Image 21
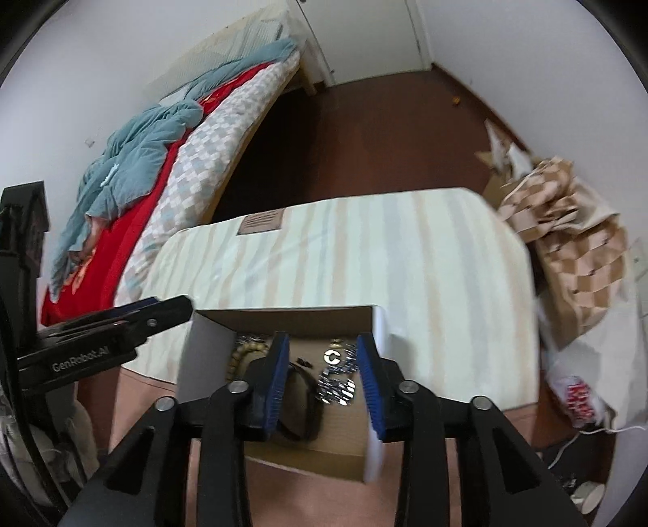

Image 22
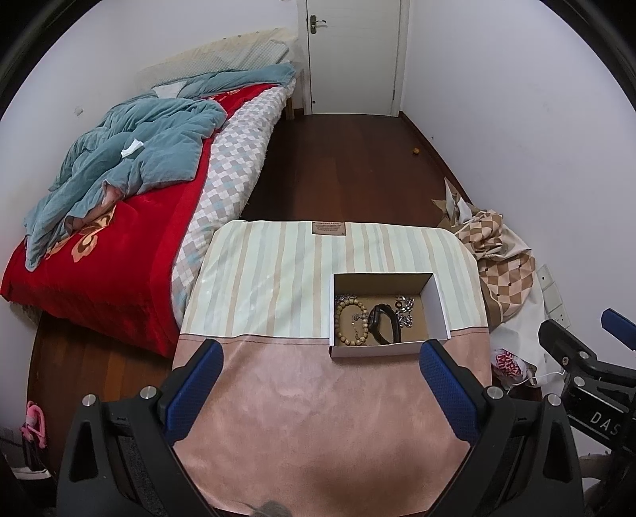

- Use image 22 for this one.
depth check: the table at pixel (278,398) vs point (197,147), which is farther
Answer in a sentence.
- Of the table at pixel (278,398) and point (197,147), the more remote from the camera is point (197,147).
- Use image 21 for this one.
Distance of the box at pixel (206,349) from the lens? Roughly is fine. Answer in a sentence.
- The scene depth at the box at pixel (206,349) is 23 centimeters.
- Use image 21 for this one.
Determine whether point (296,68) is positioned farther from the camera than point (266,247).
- yes
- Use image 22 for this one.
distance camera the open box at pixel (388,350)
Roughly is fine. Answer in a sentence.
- The depth of the open box at pixel (388,350) is 34 centimeters.
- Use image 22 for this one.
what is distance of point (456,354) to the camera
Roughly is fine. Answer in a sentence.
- Point (456,354) appears at a camera distance of 37 centimeters.
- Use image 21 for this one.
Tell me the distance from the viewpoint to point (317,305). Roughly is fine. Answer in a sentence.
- Seen from the camera, point (317,305) lies at a depth of 26 centimeters.
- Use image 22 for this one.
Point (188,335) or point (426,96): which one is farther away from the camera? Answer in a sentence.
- Out of point (188,335) and point (426,96), the one further from the camera is point (426,96).
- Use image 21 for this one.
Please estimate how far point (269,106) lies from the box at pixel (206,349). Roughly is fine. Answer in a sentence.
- The distance of point (269,106) from the box at pixel (206,349) is about 111 centimeters.
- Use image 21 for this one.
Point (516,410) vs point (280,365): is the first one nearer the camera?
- no
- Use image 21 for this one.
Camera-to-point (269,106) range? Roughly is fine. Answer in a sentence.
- Seen from the camera, point (269,106) lies at a depth of 94 centimeters.
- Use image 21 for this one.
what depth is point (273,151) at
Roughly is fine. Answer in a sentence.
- The depth of point (273,151) is 138 centimeters.
